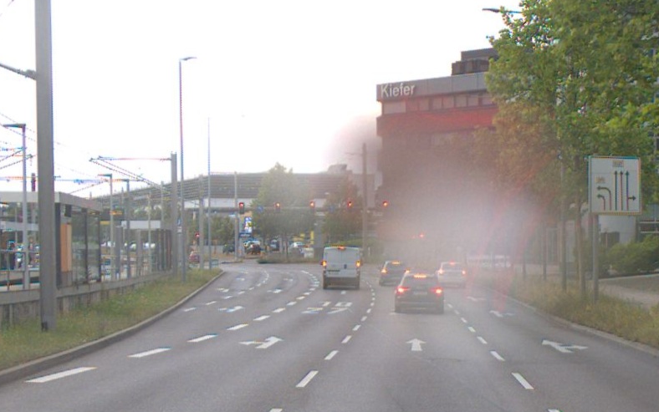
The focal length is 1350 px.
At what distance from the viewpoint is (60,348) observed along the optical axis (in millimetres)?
24020

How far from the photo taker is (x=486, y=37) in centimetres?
4541

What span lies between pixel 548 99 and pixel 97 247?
16408 mm

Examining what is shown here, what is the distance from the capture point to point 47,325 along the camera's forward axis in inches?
1140

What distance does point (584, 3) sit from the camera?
23422mm

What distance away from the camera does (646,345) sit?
27887 mm

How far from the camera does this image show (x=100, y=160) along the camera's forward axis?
259 feet

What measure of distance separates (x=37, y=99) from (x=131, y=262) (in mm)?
31358

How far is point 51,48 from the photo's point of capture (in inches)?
1150

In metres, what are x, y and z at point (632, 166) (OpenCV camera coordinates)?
(9.63, -1.20, 42.59)

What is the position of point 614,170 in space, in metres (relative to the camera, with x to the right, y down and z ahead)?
(8.99, -1.06, 42.32)

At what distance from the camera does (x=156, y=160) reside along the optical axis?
78.0 meters

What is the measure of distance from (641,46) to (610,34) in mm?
1785

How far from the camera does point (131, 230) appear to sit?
5984cm

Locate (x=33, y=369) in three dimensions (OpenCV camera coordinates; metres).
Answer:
(-4.28, 2.27, 19.65)

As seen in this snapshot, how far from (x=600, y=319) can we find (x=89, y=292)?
17251 mm

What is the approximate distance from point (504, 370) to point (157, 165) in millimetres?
57401
